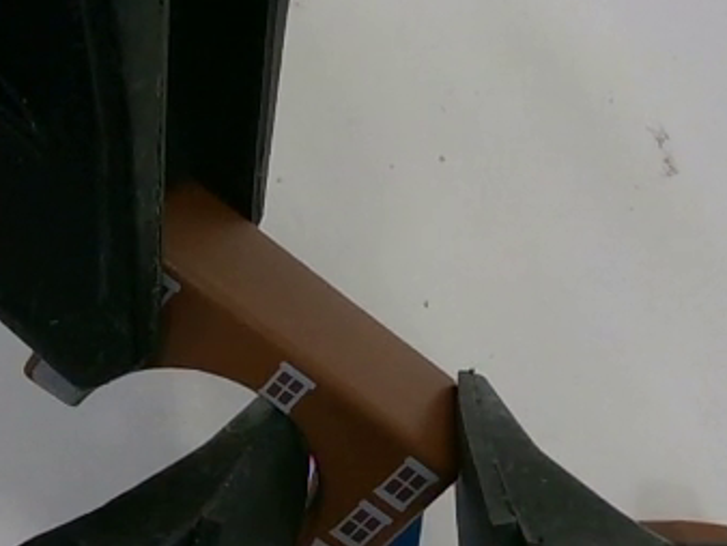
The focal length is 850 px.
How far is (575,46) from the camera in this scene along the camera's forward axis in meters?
0.391

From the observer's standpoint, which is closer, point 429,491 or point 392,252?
point 429,491

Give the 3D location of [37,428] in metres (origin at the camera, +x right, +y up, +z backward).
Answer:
(-0.107, -0.051, -0.282)

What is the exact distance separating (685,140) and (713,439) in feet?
0.463

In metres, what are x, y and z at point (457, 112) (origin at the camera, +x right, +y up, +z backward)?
(0.040, 0.069, -0.362)

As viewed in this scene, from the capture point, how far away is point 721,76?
0.414 meters

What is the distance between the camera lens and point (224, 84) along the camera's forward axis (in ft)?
0.426

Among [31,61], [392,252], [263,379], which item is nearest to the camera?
[31,61]

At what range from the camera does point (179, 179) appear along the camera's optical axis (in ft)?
0.446

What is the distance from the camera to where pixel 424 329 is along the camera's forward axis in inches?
13.02

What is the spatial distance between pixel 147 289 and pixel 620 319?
287mm

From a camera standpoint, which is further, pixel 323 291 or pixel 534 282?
pixel 534 282

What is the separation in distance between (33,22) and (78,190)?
19 millimetres

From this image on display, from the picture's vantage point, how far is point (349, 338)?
130 mm

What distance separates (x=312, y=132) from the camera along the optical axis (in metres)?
0.341

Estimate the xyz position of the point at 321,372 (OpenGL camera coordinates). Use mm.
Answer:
(-6, -14, -118)

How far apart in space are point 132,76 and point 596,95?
1.090 feet

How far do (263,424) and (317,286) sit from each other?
2.9cm

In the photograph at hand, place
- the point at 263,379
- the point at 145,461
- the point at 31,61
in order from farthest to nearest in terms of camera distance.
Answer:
the point at 145,461
the point at 263,379
the point at 31,61

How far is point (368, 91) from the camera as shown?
35.3cm

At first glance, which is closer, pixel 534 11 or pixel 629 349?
pixel 629 349

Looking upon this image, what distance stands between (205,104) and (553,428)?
244 mm

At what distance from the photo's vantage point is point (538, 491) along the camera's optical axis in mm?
91
